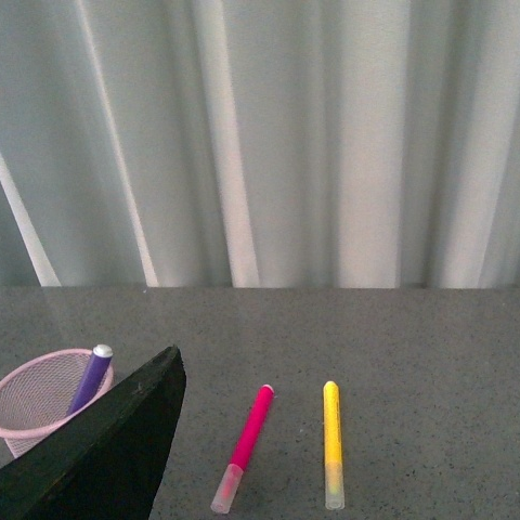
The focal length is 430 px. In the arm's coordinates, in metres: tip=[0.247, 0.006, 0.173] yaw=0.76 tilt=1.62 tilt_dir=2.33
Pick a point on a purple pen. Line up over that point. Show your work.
Purple pen: pixel (100, 358)
Spot straight below the gripper: below the image
Error right in the image ≈ -0.181 m
Error up in the image ≈ 0.183 m
Image right, in the arm's axes = (cos(yaw), sin(yaw)) = (cos(0.76), sin(0.76)) = (0.725, 0.689)
Image up, in the arm's axes = (-sin(yaw), cos(yaw)) = (-0.689, 0.725)
Move = error right × image right + error up × image up = -0.181 × (0.725, 0.689) + 0.183 × (-0.689, 0.725) = (-0.257, 0.008) m
New position = tip + move = (0.247, 0.006) + (-0.257, 0.008) = (-0.010, 0.014) m
Length of the move = √((-0.257)² + 0.008²) = 0.257 m
Lined up before the move (within 0.02 m)? 0.257 ≥ 0.02, so no
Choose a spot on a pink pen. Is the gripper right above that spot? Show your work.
Pink pen: pixel (225, 493)
Spot straight below the gripper: below the image
Error right in the image ≈ -0.091 m
Error up in the image ≈ 0.149 m
Image right, in the arm's axes = (cos(yaw), sin(yaw)) = (cos(0.76), sin(0.76)) = (0.725, 0.689)
Image up, in the arm's axes = (-sin(yaw), cos(yaw)) = (-0.689, 0.725)
Move = error right × image right + error up × image up = -0.091 × (0.725, 0.689) + 0.149 × (-0.689, 0.725) = (-0.169, 0.045) m
New position = tip + move = (0.247, 0.006) + (-0.169, 0.045) = (0.078, 0.051) m
Length of the move = √((-0.169)² + 0.045²) = 0.175 m
Lined up (within 0.02 m)? 0.175 ≥ 0.02, so no
